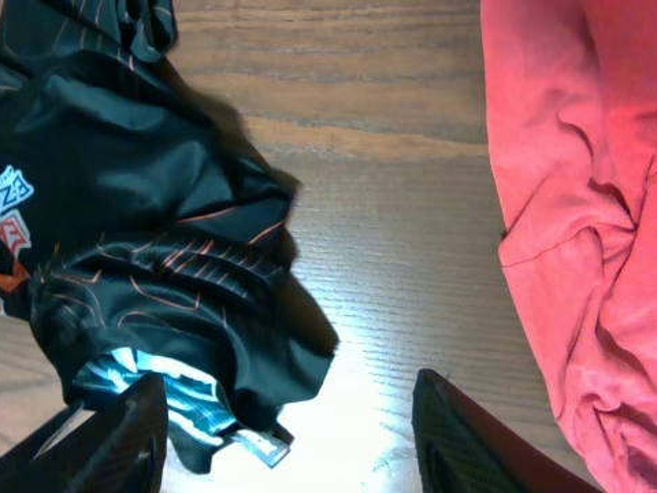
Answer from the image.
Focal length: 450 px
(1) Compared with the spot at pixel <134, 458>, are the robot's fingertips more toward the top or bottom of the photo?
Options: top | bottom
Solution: top
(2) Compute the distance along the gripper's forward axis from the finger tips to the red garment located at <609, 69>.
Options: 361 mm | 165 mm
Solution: 165 mm
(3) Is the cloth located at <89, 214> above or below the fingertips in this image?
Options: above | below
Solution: above
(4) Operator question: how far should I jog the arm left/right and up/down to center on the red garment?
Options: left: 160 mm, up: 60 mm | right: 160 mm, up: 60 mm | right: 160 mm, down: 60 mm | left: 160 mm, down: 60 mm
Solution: right: 160 mm, up: 60 mm
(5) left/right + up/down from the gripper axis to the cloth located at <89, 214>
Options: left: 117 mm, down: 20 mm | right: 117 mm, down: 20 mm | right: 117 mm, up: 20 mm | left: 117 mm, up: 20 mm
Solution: left: 117 mm, down: 20 mm
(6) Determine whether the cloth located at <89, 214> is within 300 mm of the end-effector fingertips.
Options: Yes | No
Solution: Yes
